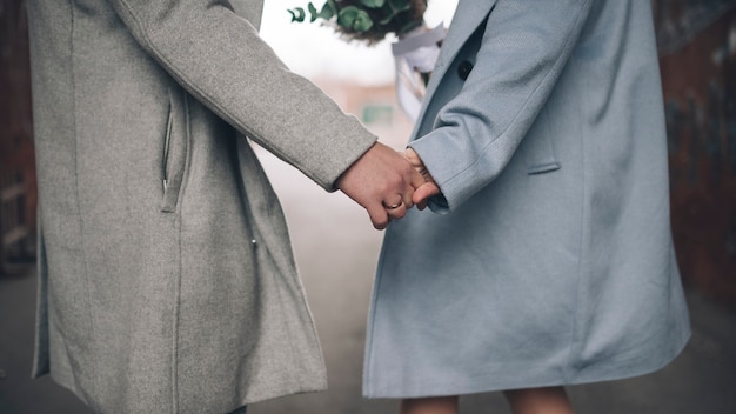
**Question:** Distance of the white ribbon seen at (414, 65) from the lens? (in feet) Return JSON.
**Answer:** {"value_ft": 5.7}

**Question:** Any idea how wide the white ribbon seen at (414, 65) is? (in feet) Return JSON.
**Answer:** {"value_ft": 0.2}

